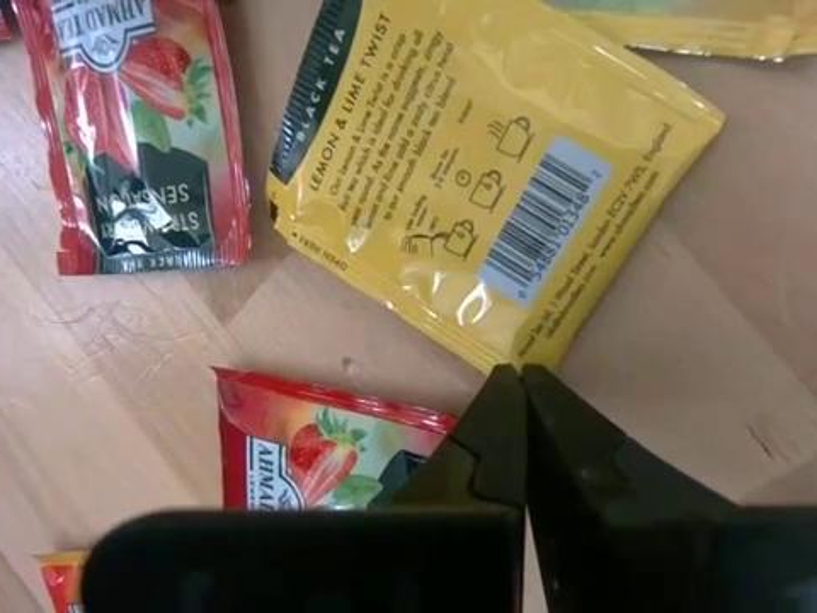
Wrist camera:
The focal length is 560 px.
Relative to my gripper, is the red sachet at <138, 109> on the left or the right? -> left
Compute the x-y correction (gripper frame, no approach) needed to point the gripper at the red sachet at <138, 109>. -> left 8.9 centimeters and up 5.3 centimeters
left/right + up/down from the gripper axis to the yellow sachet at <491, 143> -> left 0.7 centimeters and up 4.7 centimeters
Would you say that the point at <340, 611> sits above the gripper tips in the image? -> no
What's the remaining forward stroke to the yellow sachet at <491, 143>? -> approx. 1.0 centimeters
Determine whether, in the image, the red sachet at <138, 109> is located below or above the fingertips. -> above
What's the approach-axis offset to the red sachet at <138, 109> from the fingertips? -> approx. 4.2 centimeters
